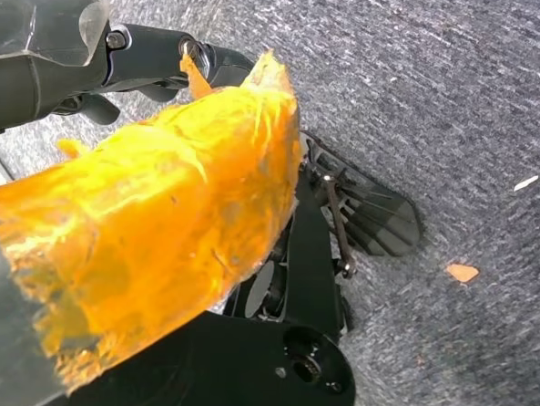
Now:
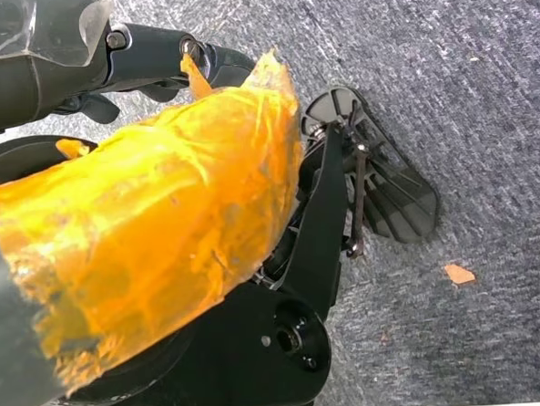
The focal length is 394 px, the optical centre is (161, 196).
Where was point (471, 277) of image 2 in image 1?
[475, 272]
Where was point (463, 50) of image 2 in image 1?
[381, 74]
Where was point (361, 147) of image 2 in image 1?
[327, 177]
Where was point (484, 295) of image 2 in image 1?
[494, 285]
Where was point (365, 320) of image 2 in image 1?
[395, 348]
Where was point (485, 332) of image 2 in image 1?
[513, 324]
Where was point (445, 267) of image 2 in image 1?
[447, 269]
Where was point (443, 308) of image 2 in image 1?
[463, 312]
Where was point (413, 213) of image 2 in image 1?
[397, 225]
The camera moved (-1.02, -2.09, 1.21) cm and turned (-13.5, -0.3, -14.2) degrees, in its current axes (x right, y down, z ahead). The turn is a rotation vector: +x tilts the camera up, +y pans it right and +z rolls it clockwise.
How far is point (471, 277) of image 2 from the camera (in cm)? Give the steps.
Same point in image 1: (475, 272)
Lens distortion: small
With the camera's turn undone = (475, 272) rotated by (13.5, 0.3, 14.2) degrees = (450, 251)
Disparity in y = 251 - 277 = -26 px
Pixels from centre = 251 - 196 = 55 px
Depth = (focal length * move down - pixels from centre * move ahead) / disparity = (394 * (-2.09) - 55 * 1.21) / (-26) = (-823.46 - 66.55) / (-26) = -890.01 / (-26) = 34.2 cm
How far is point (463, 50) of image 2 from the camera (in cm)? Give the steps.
Same point in image 1: (381, 74)
Lens distortion: small
With the camera's turn undone = (381, 74) rotated by (13.5, 0.3, 14.2) degrees = (441, 30)
Disparity in x = 441 - 463 = -22 px
Pixels from centre = 441 - 161 = 280 px
Depth = (focal length * move right - pixels from centre * move ahead) / disparity = (394 * (-1.02) - 280 * 1.21) / (-22) = (-401.88 - 338.8) / (-22) = -740.68 / (-22) = 33.7 cm
